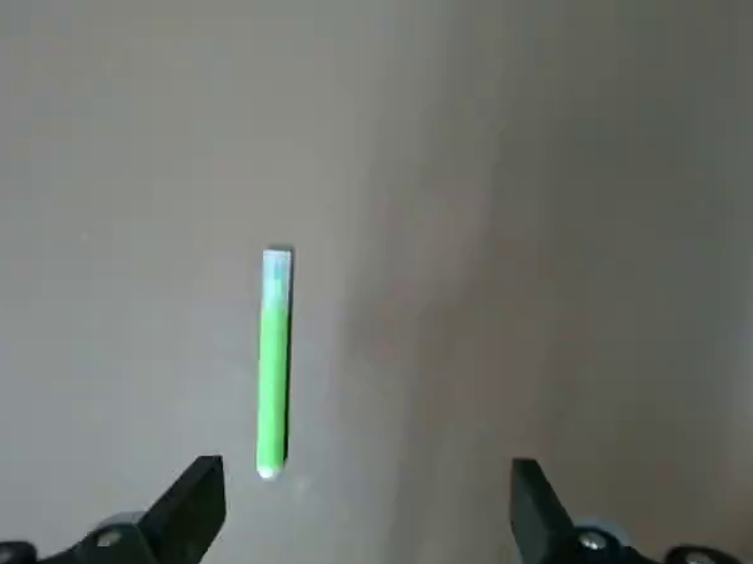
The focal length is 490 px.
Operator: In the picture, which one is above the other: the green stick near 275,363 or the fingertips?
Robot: the green stick near 275,363
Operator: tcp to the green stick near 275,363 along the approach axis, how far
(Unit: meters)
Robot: 0.126 meters
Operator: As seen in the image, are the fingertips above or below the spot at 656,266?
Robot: below
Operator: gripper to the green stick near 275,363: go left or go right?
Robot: left
